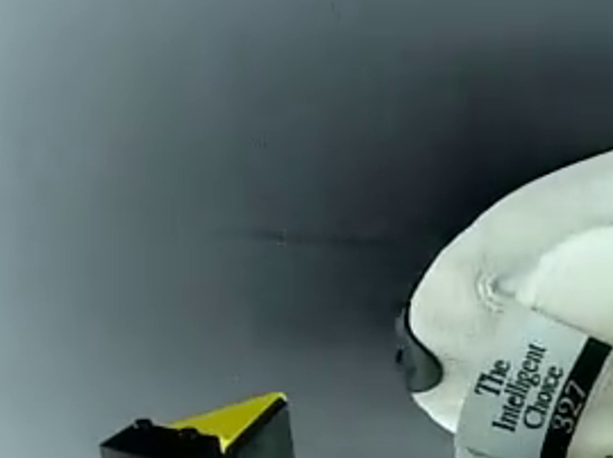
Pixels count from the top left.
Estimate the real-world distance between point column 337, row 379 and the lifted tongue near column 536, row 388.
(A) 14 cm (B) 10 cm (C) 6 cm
(B) 10 cm
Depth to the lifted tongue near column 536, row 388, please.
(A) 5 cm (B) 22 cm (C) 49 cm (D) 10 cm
(D) 10 cm
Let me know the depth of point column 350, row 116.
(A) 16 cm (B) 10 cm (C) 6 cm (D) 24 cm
(A) 16 cm
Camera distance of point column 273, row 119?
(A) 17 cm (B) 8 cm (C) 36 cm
(A) 17 cm
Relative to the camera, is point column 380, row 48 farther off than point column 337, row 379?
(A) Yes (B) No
(B) No
